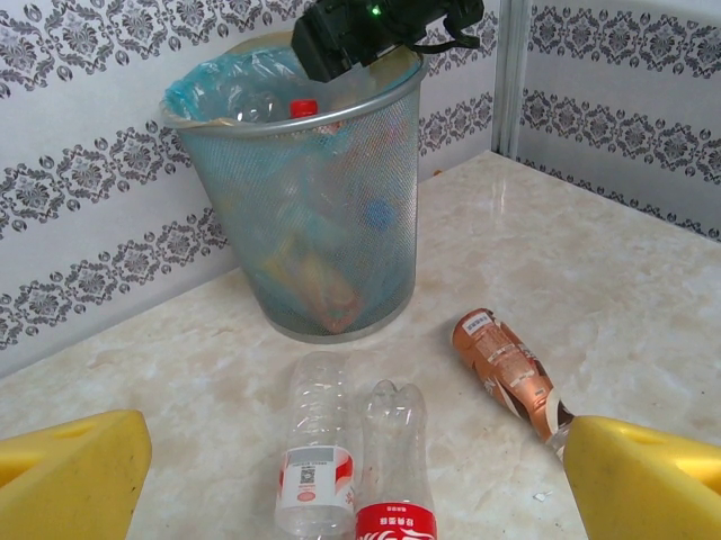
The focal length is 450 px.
The surface at (544, 46) is how far from the camera? Use a full sentence.

The image puts the surface at (544, 46) at a depth of 73.4 centimeters.

Could you figure out which of the surface at (632, 333) and the surface at (239, 289) is farther away? Use a full sentence.

As for the surface at (632, 333) and the surface at (239, 289), the farther away is the surface at (239, 289).

Would you say the surface at (214, 523) is behind the surface at (438, 371), depth-wise, from the camera's view? Answer yes or no.

no

Range to the surface at (279, 158)? Use a full sentence.

The distance between the lens and the surface at (279, 158) is 35.0 centimeters.

Estimate depth: the surface at (237, 154). Use a full sentence.

The scene depth at the surface at (237, 154) is 35.3 centimeters.

